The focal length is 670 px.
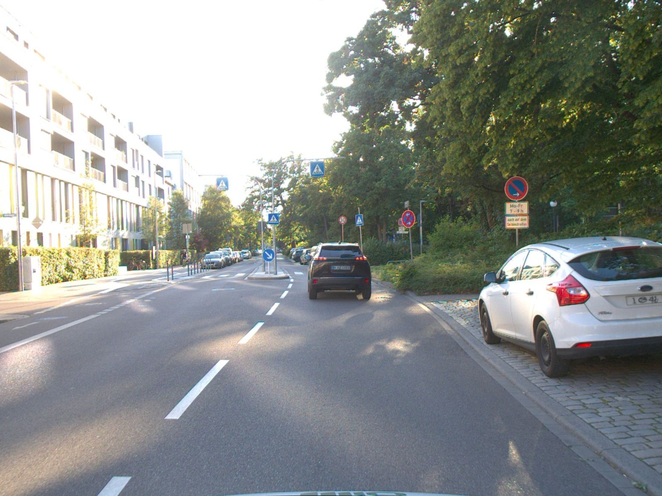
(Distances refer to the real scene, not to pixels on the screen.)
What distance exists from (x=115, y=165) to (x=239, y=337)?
58208 millimetres

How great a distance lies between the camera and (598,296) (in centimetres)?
700

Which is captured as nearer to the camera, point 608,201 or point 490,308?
point 490,308

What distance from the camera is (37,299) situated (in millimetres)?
24414

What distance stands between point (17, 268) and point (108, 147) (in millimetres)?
35768

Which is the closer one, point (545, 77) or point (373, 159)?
point (545, 77)

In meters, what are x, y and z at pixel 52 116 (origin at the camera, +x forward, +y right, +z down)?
(46.77, -19.65, -8.87)

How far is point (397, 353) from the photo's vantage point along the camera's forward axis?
9491 millimetres

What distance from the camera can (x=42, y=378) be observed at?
8066 millimetres

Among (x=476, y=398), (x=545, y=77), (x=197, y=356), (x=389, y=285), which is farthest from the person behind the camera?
(x=389, y=285)

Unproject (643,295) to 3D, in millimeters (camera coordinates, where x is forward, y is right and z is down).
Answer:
(6951, 3217, 467)

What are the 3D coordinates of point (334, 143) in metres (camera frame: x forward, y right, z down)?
(61.06, 0.29, -9.16)

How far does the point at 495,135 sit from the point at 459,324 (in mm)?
4619

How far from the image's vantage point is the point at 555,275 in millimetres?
7604

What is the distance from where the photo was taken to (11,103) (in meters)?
39.2

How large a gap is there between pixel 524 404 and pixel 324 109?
67.2 ft

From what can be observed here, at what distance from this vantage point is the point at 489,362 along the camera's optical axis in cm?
875

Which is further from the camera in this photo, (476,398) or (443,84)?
(443,84)

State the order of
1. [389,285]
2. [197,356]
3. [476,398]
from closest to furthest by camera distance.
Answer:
[476,398] → [197,356] → [389,285]

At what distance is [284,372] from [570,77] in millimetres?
7880

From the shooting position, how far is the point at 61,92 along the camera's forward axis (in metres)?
48.8

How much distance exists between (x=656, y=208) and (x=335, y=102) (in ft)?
43.8

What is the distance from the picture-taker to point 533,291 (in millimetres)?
8142
